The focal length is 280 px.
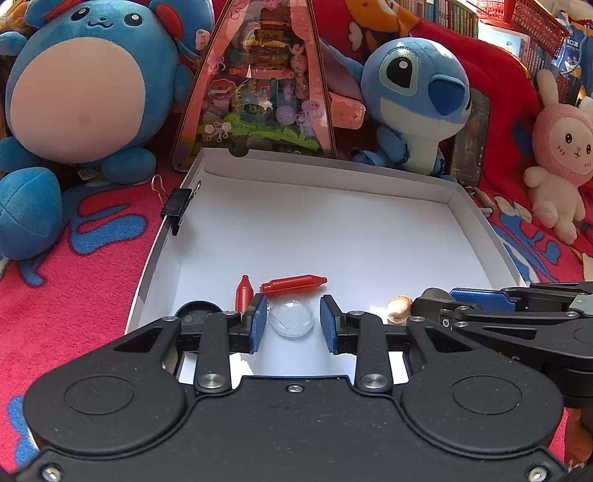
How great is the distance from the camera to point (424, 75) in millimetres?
223

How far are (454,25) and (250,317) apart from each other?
0.533 metres

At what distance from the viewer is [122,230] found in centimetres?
20.2

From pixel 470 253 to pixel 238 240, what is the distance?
0.783 ft

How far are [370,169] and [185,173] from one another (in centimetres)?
20.0

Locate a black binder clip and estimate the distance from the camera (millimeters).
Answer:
(178, 208), 184 millimeters

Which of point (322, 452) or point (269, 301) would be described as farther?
point (269, 301)

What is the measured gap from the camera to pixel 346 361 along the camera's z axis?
0.520ft

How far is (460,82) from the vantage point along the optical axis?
0.713ft

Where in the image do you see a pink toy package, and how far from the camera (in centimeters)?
[259,82], 24.2 centimeters

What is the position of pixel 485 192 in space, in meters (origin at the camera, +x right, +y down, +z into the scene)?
(0.323, -0.068, 0.382)

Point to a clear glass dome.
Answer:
[292, 317]

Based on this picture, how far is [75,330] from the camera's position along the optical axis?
131 mm

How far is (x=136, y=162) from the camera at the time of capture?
243 millimetres

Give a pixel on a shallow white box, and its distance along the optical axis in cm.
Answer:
[334,178], 28.5 cm

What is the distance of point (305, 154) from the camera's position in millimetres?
285

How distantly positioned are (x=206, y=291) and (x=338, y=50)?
0.961 ft

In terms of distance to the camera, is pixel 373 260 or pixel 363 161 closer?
pixel 373 260

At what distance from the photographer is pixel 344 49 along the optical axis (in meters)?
0.297

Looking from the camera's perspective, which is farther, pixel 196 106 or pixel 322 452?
pixel 196 106

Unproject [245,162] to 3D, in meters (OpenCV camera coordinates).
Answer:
(-0.050, -0.071, 0.270)
